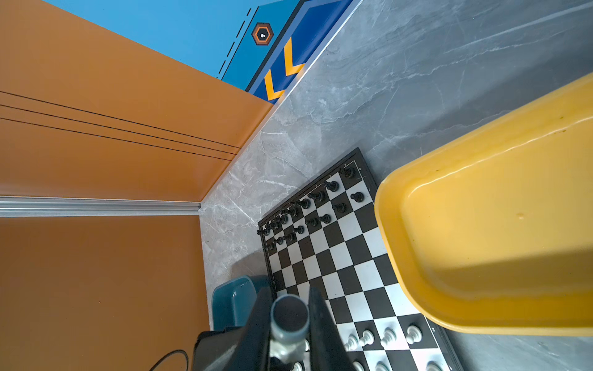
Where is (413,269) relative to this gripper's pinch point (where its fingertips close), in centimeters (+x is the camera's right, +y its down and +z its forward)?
(15.8, 5.5, 16.9)

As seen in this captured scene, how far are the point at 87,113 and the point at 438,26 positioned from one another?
0.700 m

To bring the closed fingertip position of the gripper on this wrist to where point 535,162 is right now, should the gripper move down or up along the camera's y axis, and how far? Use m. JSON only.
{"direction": "up", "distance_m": 0.067}

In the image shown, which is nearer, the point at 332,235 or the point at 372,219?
the point at 372,219

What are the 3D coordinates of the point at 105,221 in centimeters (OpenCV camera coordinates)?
(-64.7, 13.6, 73.2)

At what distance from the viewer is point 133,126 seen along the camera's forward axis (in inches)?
21.18

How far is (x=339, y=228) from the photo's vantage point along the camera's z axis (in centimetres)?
35.9

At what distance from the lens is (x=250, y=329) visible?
0.219ft

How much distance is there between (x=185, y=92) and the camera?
50.2 centimetres

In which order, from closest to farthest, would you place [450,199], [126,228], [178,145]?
[450,199] < [178,145] < [126,228]

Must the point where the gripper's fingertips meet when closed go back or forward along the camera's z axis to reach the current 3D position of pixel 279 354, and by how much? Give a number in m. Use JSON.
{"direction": "back", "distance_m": 0.034}

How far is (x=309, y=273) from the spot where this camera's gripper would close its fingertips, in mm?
328

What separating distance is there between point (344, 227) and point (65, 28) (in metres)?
0.561

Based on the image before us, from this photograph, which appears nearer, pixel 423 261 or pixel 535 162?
pixel 535 162

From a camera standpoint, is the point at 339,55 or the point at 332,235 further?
the point at 339,55

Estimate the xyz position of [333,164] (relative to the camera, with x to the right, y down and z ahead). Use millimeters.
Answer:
(86, -30, 408)

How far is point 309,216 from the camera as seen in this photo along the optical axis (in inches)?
16.23

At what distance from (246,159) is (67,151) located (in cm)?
45.8

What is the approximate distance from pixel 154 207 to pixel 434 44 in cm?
96.2

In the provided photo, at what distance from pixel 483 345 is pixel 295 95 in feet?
1.649

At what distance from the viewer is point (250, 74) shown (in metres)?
0.511

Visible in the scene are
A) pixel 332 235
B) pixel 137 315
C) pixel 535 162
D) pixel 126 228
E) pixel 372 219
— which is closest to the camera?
pixel 535 162

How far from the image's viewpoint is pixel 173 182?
78.6cm

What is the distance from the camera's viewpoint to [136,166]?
660mm

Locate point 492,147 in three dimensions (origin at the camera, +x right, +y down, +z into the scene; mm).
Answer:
(226, -34, 231)

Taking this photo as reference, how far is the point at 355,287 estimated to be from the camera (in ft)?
1.078

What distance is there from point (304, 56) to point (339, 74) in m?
0.142
